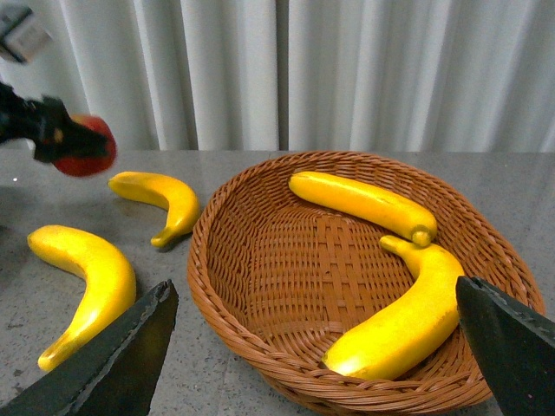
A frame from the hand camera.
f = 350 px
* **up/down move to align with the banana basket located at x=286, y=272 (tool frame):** down by 147mm
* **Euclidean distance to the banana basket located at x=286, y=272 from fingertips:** 235mm
